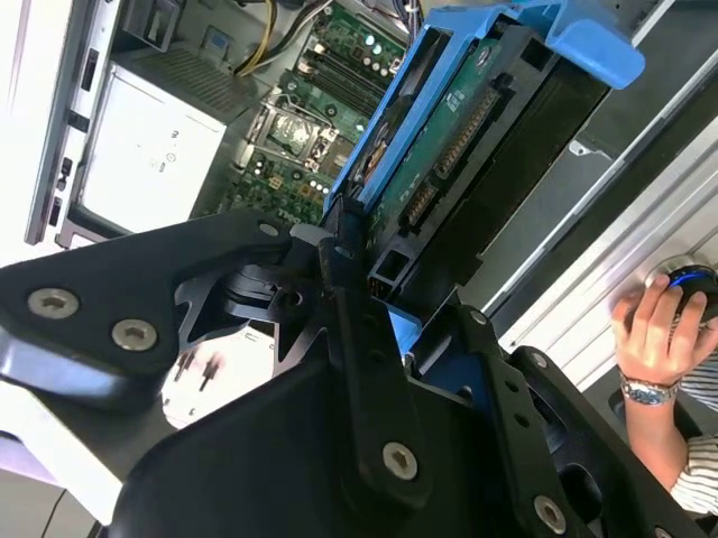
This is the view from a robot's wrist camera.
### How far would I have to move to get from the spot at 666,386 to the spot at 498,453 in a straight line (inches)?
23.8

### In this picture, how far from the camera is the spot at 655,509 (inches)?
3.3

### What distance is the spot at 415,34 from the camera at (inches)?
13.3

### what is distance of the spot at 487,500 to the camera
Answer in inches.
3.0

